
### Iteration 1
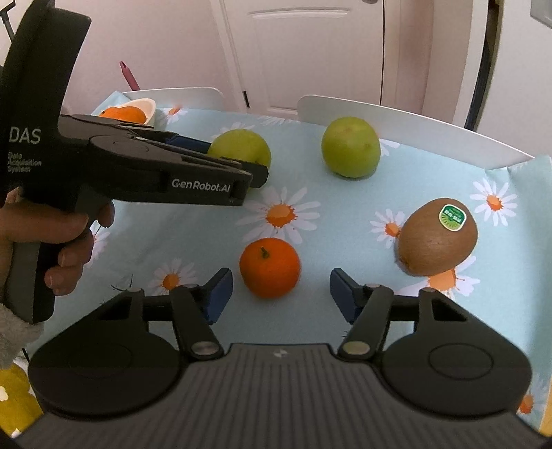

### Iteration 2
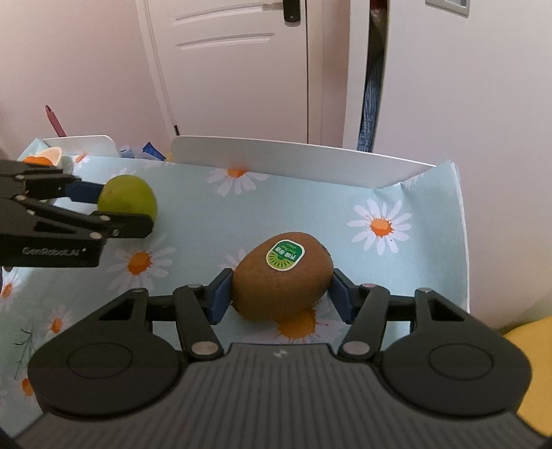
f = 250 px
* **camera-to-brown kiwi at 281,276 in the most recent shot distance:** 12 cm.

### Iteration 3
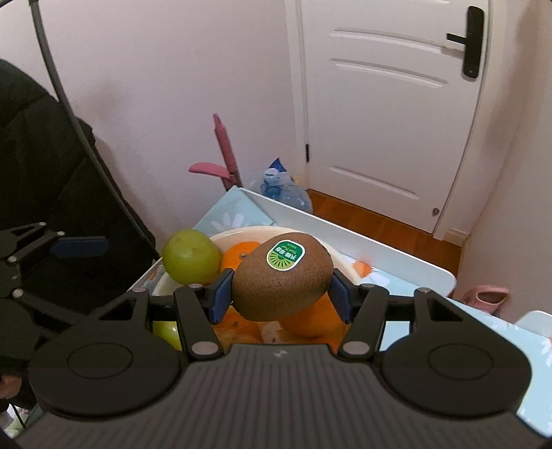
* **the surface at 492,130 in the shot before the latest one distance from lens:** 20 cm.
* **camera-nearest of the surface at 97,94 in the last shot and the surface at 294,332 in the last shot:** The surface at 294,332 in the last shot.
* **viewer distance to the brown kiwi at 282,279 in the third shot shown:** 12 cm.
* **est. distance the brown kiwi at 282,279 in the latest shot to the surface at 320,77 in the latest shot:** 112 cm.
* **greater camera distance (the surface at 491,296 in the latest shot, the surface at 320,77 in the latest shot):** The surface at 320,77 in the latest shot.
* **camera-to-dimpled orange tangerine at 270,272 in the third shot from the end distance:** 15 cm.
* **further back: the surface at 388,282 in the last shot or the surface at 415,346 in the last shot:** The surface at 388,282 in the last shot.
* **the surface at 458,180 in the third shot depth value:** 93 cm.
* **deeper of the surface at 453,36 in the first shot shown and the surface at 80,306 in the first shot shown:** The surface at 453,36 in the first shot shown.
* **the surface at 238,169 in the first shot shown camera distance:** 14 cm.
